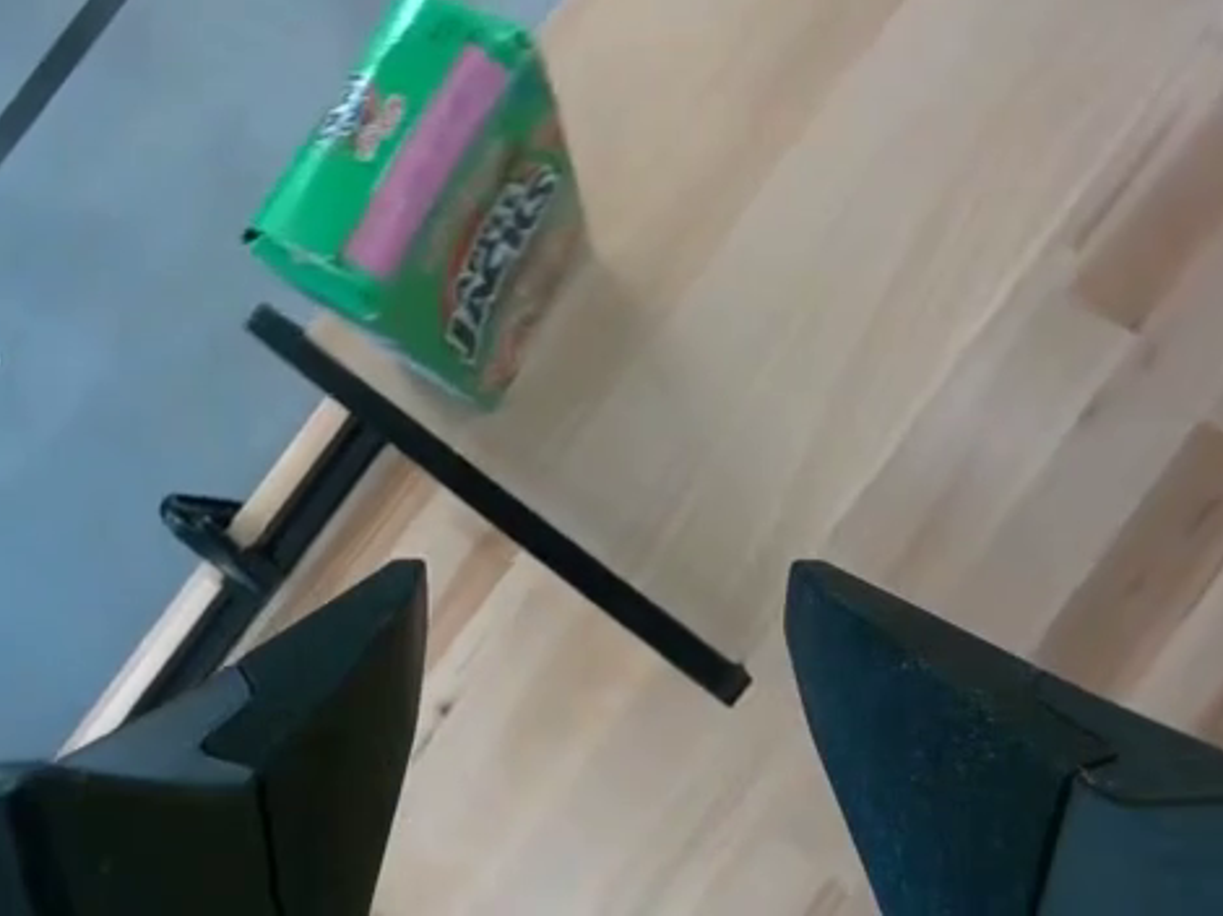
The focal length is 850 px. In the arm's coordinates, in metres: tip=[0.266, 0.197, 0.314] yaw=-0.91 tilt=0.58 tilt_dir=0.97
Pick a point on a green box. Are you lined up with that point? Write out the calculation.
Green box: pixel (420, 201)
Spot straight below the gripper: (677, 614)
Error right in the image ≈ -0.047 m
Error up in the image ≈ 0.089 m
Image right, in the arm's axes = (cos(yaw), sin(yaw)) = (cos(-0.91), sin(-0.91)) = (0.614, -0.790)
Image up, in the arm's axes = (-sin(yaw), cos(yaw)) = (0.790, 0.614)
Move = error right · image right + error up · image up = -0.047 · (0.614, -0.790) + 0.089 · (0.790, 0.614) = (0.041, 0.092) m
New position = tip + move = (0.266, 0.197) + (0.041, 0.092) = (0.307, 0.289) m
Distance to move = √(0.041² + 0.092²) = 0.101 m
Lined up (within 0.02 m)? 0.101 ≥ 0.02, so no
